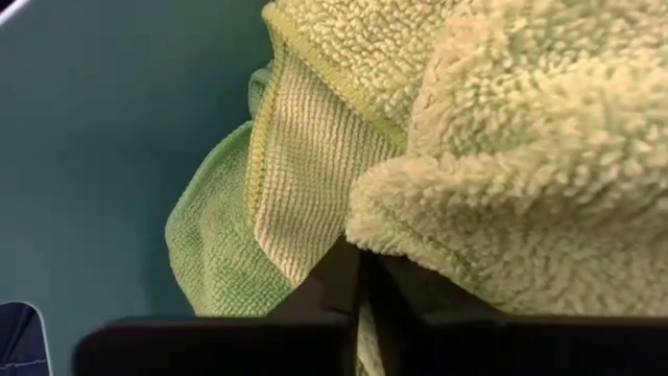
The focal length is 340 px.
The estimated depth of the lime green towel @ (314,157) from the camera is 0.106 m.
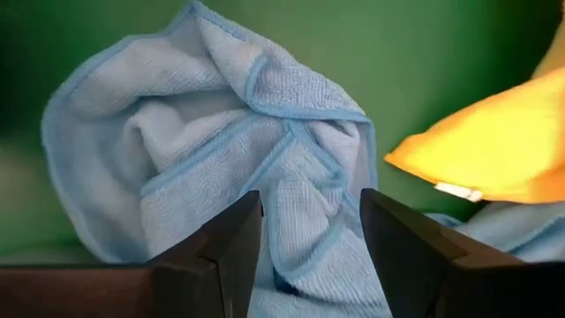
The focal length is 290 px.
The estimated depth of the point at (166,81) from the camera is 0.141 m.
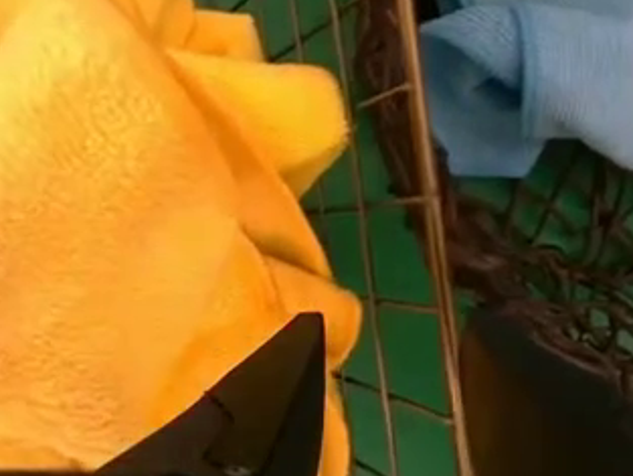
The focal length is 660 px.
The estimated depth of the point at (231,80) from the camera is 0.170 m.
